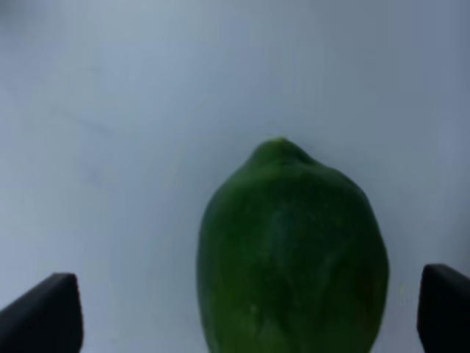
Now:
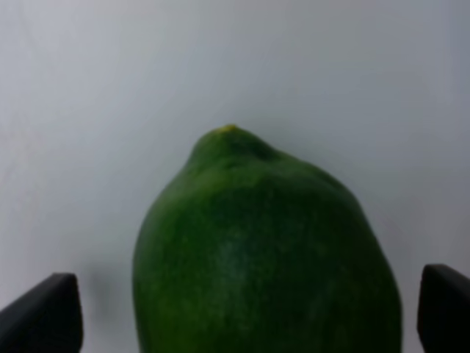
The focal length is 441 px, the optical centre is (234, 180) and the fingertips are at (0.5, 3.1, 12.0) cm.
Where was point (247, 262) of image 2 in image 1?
[288, 224]
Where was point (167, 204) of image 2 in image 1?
[235, 184]
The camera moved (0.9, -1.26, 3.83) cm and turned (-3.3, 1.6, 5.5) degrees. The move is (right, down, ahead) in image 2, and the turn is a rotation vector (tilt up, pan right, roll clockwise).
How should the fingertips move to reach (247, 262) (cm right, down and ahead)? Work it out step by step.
Same point in image 1: (288, 224)
Lens distortion: small
Corrected for the turn = (288, 224) rotated by (3.3, -1.6, -5.5) degrees = (278, 194)
Disparity in y = 194 − 262 = -68 px
Pixels from centre = 194 − 180 = 14 px
Depth = (focal length × move down − pixels from centre × move ahead) / disparity = (441 × (-1.26) − 14 × 3.83) / (-68) = (-555.66 − 53.62) / (-68) = -609.28 / (-68) = 9.0 cm
Right of the camera = (x − centre x) × depth / focal length = (247 − 234) × 9.0 / 441 = 0.3 cm
Down from the camera = (y − centre y) × depth / focal length = (262 − 180) × 9.0 / 441 = 1.7 cm
Offset = (right, down, depth) − fingertips = (0.3, 1.7, 9.0) − (0.5, 3.1, 12.0) = (-0.2, -1.4, -3.0) cm
Would closing now pinch that exact spot? no
